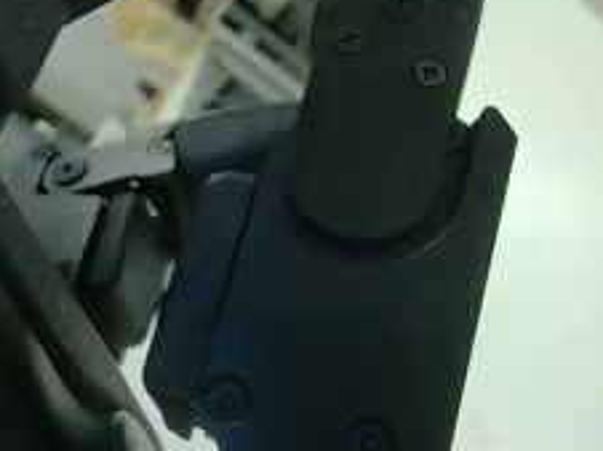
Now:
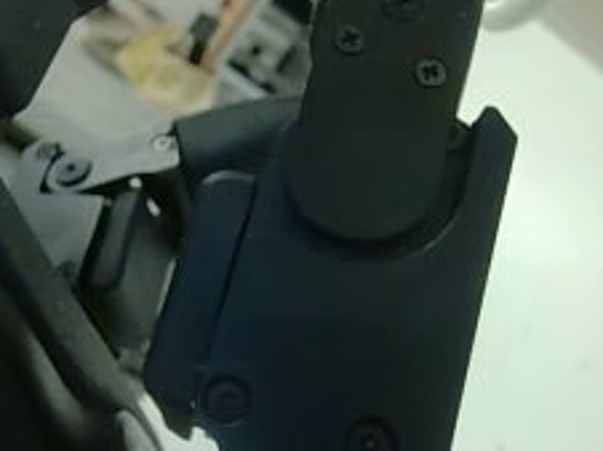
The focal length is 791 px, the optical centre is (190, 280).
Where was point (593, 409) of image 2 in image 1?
[579, 388]
